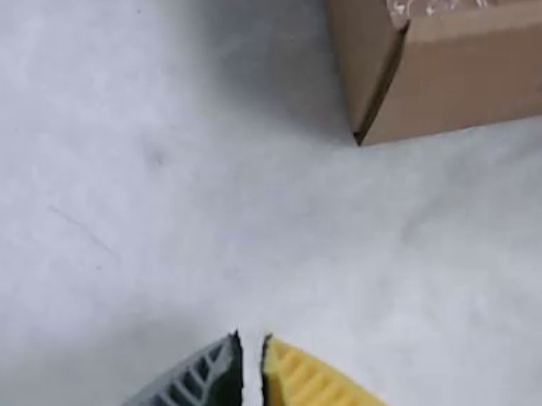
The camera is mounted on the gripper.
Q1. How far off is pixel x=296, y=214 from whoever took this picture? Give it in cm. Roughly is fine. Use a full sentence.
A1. Pixel x=296, y=214 lies at roughly 15 centimeters from the camera.

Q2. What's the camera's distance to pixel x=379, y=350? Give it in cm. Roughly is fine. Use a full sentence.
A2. Pixel x=379, y=350 appears at a camera distance of 15 centimeters.

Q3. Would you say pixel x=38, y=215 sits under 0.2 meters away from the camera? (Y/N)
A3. Y

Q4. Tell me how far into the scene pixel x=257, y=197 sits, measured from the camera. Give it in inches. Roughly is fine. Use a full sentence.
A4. From the lens, pixel x=257, y=197 is about 6 inches away.

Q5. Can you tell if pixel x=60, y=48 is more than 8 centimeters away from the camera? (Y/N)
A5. Y

